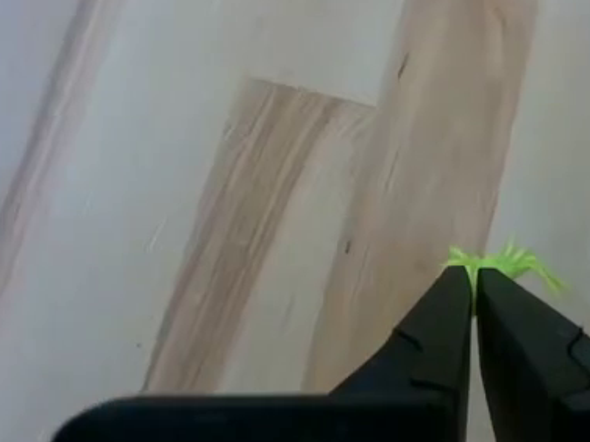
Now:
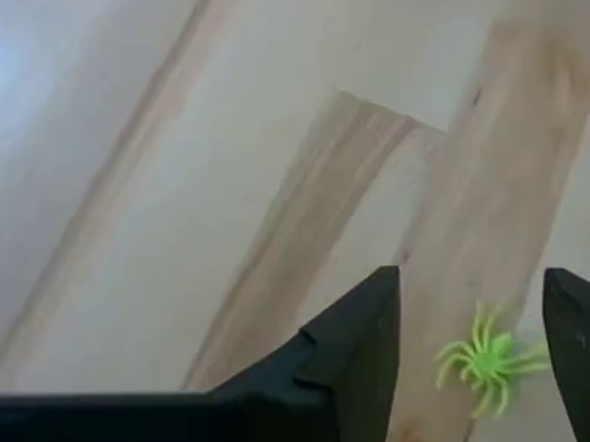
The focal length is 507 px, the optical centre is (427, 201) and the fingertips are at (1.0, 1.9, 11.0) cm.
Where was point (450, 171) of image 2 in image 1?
[383, 147]
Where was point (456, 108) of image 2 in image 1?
[382, 79]
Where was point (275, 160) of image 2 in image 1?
[193, 163]
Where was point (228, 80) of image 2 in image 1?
[128, 81]
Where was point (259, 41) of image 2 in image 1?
[155, 33]
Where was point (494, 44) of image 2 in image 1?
[414, 2]
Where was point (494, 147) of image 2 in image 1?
[427, 115]
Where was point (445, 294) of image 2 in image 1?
[396, 277]
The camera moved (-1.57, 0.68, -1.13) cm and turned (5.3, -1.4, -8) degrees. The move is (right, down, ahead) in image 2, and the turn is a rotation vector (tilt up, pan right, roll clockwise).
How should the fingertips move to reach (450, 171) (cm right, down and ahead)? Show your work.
Match in image 1: (383, 147)
Lens distortion: small
With the camera's turn undone = (383, 147) rotated by (-5.3, 1.4, 8) degrees = (400, 189)
Disparity in x = 400 - 450 = -50 px
Pixels from centre = 400 - 427 = -27 px
Depth = (focal length × move right - pixels from centre × move ahead) / disparity = (507 × (-1.57) - (-27) × (-1.13)) / (-50) = (-795.99 - 30.51) / (-50) = -826.5 / (-50) = 16.5 cm
Right of the camera = (x - centre x) × depth / focal length = (450 - 427) × 16.5 / 507 = 0.7 cm
Down from the camera = (y - centre y) × depth / focal length = (171 - 201) × 16.5 / 507 = -1.0 cm
From the fingertips = (right, down, depth) - fingertips = (0.7, -1.0, 16.5) - (1.0, 1.9, 11.0) = (-0.3, -2.9, 5.5) cm
Would the fingertips close on that exact spot? no
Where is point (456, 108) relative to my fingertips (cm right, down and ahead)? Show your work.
Match in image 1: (382, 79)
Lens distortion: small
With the camera's turn undone = (382, 79) rotated by (-5.3, 1.4, 8) degrees = (409, 124)
Disparity in x = 409 - 456 = -47 px
Pixels from centre = 409 - 427 = -18 px
Depth = (focal length × move right - pixels from centre × move ahead) / disparity = (507 × (-1.57) - (-18) × (-1.13)) / (-47) = (-795.99 - 20.34) / (-47) = -816.33 / (-47) = 17.4 cm
Right of the camera = (x - centre x) × depth / focal length = (456 - 427) × 17.4 / 507 = 1.0 cm
Down from the camera = (y - centre y) × depth / focal length = (108 - 201) × 17.4 / 507 = -3.2 cm
From the fingertips = (right, down, depth) - fingertips = (1.0, -3.2, 17.4) - (1.0, 1.9, 11.0) = (0.0, -5.1, 6.4) cm
Would the fingertips close on that exact spot? no
